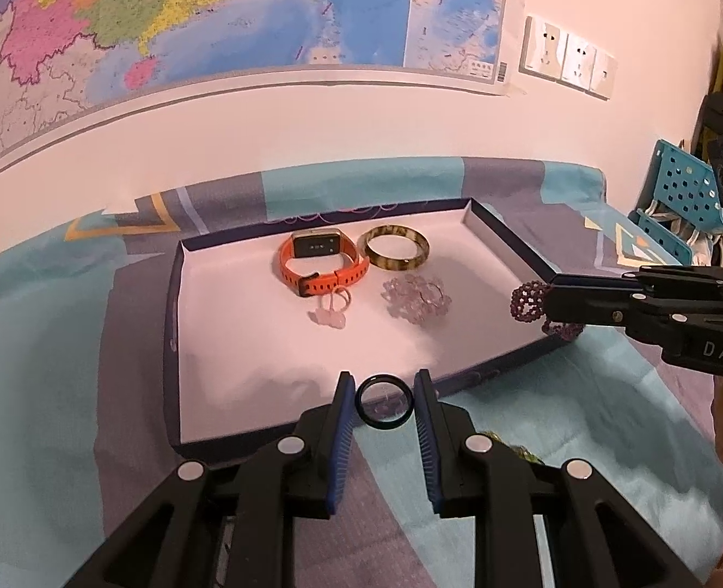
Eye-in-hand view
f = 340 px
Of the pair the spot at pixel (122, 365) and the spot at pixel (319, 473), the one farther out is the spot at pixel (122, 365).
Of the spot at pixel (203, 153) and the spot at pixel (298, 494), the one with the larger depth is the spot at pixel (203, 153).
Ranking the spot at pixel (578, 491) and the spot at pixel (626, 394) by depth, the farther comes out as the spot at pixel (626, 394).
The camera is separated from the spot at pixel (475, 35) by 299 mm.
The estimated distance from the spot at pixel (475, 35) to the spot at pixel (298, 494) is 455 mm.
